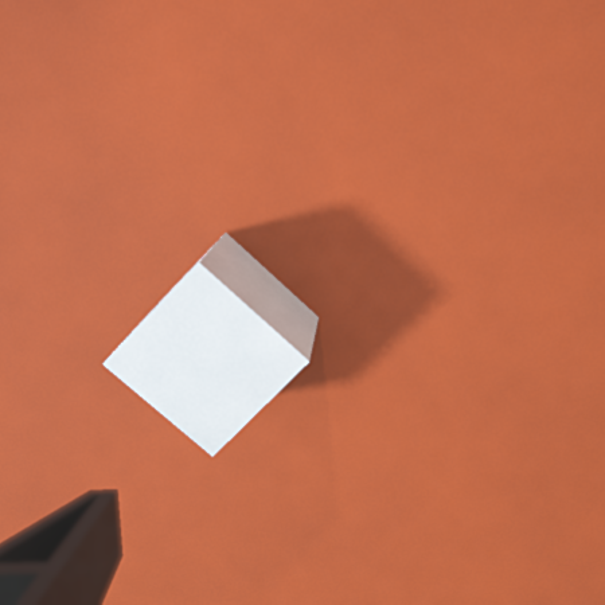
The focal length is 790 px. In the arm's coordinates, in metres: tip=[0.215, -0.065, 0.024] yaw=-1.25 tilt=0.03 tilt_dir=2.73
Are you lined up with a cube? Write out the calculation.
Cube: at (217, 346)
Where the gripper would land: (397, 284)
Error right in the picture ≈ -0.045 m
Error up in the picture ≈ -0.006 m
Picture right, in the arm's axes = (cos(yaw), sin(yaw)) = (cos(-1.25), sin(-1.25)) = (0.315, -0.949)
Picture up, in the arm's axes = (-sin(yaw), cos(yaw)) = (0.949, 0.315)
Move = error right × picture right + error up × picture up = -0.045 × (0.315, -0.949) + (-0.006) × (0.949, 0.315) = (-0.020, 0.041) m
Target = tip + move = (0.215, -0.065) + (-0.020, 0.041) = (0.195, -0.024) m
Distance to move = √((-0.020)² + 0.041²) = 0.046 m
Lined up (within 0.02 m)? 0.046 ≥ 0.02, so no
